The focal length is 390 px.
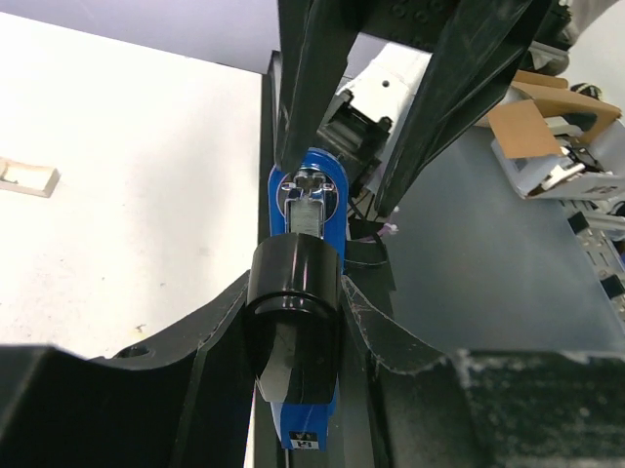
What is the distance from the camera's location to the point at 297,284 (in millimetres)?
102

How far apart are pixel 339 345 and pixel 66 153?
0.447 meters

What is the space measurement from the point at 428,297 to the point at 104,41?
0.556 m

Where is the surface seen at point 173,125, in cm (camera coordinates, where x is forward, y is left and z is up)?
(48.5, 17.4, 14.4)

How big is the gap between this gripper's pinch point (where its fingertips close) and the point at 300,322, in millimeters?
55

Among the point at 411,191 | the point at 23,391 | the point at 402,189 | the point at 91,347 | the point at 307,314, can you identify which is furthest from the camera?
the point at 411,191

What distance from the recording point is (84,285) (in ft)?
1.147

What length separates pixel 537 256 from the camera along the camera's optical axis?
1.887 feet

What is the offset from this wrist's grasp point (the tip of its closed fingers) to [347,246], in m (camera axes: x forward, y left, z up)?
(0.314, -0.049, 0.008)

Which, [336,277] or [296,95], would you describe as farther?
[296,95]

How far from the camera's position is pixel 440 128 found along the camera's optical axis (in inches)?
5.61

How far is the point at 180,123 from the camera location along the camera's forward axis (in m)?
0.489

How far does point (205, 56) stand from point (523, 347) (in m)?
0.625

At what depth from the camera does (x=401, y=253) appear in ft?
1.637

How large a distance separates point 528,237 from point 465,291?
0.602 feet

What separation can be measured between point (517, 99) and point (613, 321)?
15.13 inches

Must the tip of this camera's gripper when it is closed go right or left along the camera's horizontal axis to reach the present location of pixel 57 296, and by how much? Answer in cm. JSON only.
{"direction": "left", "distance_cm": 22.0}

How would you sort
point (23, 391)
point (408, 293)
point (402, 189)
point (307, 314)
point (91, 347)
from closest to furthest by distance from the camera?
point (23, 391), point (307, 314), point (402, 189), point (91, 347), point (408, 293)

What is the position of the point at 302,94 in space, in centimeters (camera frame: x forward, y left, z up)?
(14.1, 0.3, 5.3)

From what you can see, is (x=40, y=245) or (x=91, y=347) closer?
(x=91, y=347)

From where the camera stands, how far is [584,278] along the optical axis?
58.4cm

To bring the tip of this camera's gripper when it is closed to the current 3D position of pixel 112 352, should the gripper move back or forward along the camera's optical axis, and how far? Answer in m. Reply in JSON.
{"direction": "forward", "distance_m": 0.178}

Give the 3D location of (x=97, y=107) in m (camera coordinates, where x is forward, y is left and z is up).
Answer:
(0.462, 0.259, 0.159)

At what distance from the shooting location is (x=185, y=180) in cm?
44.5

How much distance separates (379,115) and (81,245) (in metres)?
0.310

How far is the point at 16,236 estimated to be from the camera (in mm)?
353
